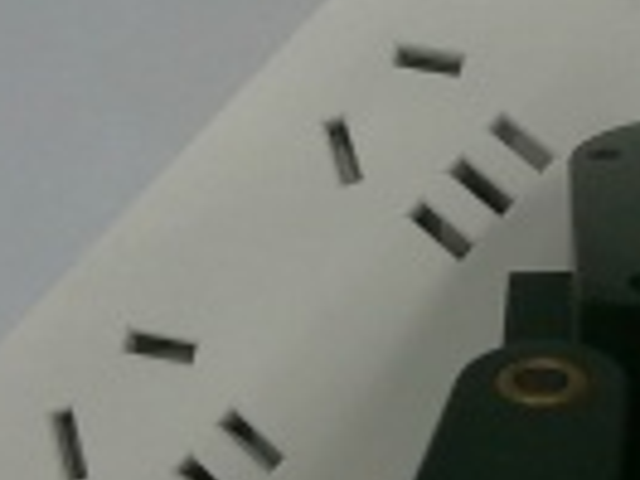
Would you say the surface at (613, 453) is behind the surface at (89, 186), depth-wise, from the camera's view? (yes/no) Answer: no
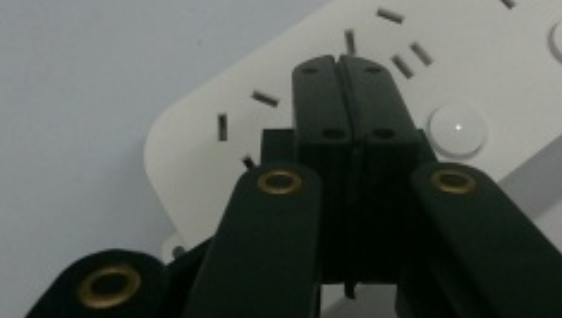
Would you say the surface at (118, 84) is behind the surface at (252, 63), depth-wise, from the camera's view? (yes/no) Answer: yes
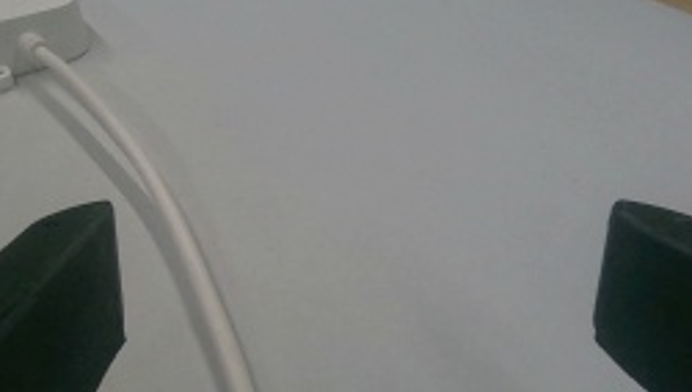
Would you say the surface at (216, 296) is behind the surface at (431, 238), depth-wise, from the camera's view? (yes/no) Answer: no
